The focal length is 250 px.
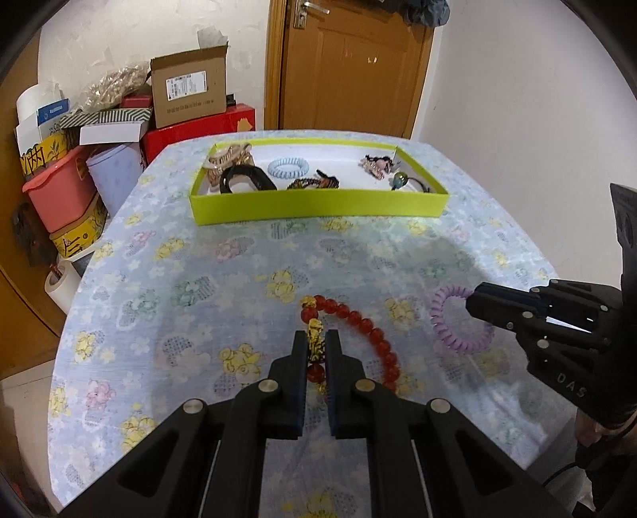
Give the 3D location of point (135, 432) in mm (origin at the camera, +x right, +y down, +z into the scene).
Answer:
(-107, 95, 93)

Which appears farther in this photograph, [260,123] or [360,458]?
[260,123]

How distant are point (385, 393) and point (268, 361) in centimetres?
8.5

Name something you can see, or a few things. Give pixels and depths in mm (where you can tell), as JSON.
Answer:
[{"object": "red bead bracelet", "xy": [371, 330]}, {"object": "purple spiral hair tie", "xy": [449, 334]}, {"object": "pink tub", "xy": [59, 191]}, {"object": "cardboard box", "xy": [187, 92], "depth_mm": 526}, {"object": "wooden door", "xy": [350, 67], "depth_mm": 795}, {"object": "lime green tray", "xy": [319, 204], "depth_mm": 225}]

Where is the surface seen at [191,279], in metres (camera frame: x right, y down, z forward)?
(-0.096, 0.005, 0.173)

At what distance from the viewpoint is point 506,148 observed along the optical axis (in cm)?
81.5

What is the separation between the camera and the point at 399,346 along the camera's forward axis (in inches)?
5.97

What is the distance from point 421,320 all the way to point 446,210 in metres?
0.186

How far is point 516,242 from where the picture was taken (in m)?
0.258

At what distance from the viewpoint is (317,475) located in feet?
0.315

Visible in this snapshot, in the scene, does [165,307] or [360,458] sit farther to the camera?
[165,307]

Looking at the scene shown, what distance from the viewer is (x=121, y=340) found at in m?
0.131

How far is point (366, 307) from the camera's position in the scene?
0.563ft

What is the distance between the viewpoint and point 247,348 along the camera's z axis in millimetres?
143

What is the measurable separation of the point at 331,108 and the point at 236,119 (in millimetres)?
475

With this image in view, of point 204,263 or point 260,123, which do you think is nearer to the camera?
point 204,263

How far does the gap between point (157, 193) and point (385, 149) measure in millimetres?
333

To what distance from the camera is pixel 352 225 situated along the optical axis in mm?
233
